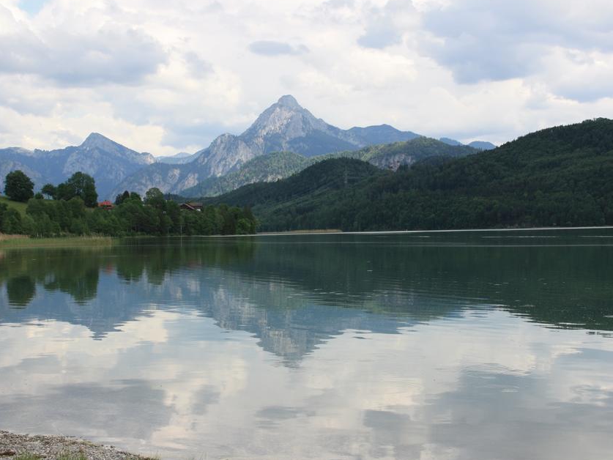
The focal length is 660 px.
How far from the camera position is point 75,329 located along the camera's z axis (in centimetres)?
3644

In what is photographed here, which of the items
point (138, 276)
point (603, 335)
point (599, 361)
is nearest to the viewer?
point (599, 361)

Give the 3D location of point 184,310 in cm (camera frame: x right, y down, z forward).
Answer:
(-821, 544, 4418)

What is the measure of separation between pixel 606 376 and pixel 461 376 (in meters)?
5.34

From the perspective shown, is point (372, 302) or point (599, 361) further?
point (372, 302)

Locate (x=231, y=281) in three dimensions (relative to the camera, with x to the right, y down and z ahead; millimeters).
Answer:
(-7343, 5079, 64737)

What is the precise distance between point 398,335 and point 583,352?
8.80m

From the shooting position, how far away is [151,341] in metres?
32.4

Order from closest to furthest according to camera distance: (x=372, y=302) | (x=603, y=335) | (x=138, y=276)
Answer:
(x=603, y=335) → (x=372, y=302) → (x=138, y=276)

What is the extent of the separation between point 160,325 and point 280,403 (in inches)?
715

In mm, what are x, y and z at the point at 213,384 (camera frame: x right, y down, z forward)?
(-3353, 5556, 23744)

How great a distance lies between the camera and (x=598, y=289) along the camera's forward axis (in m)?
53.6

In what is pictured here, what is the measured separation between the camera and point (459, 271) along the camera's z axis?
73947 mm

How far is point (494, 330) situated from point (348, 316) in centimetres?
937

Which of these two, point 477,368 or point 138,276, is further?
point 138,276

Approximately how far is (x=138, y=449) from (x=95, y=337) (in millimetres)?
18154

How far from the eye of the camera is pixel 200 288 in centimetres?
5878

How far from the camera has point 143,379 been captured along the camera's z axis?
24.7m

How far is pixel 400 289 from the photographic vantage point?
55724 mm

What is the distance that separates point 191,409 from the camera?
20.6 meters

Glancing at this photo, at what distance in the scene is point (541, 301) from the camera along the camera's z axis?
4734cm

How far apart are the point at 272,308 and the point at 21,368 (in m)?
20.6

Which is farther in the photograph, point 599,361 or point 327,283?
point 327,283
